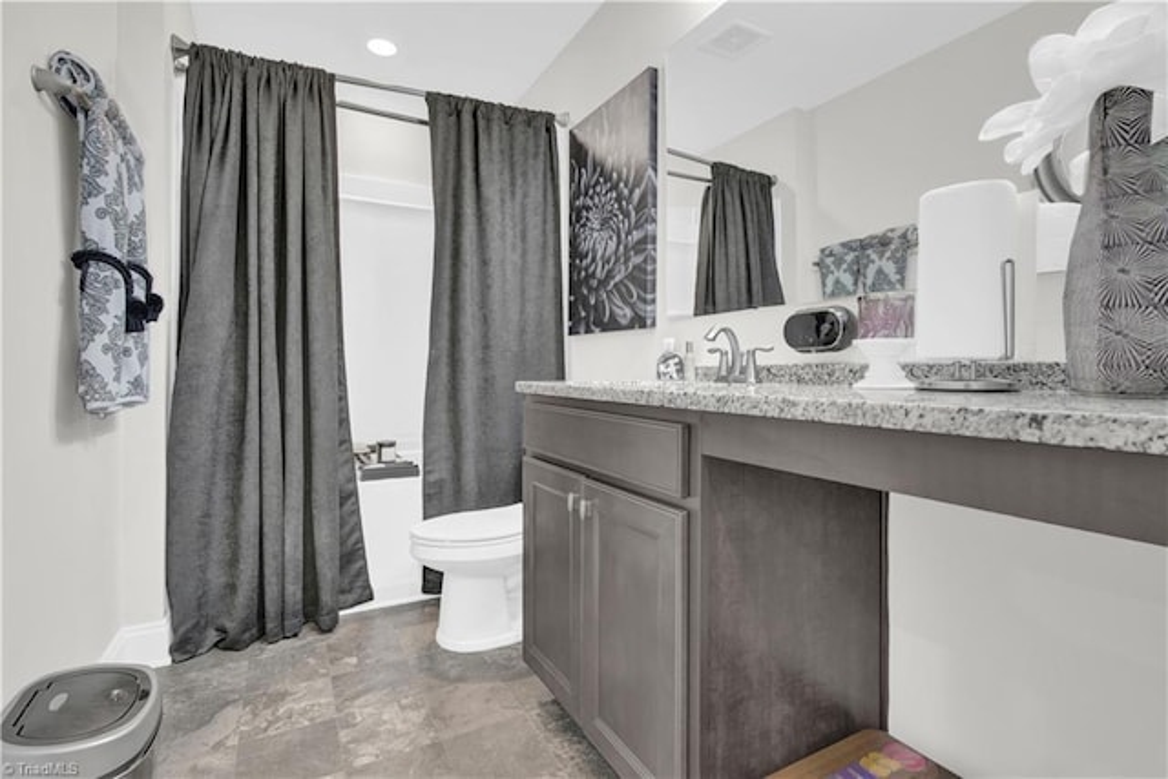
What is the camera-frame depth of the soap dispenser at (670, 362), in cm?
200.6
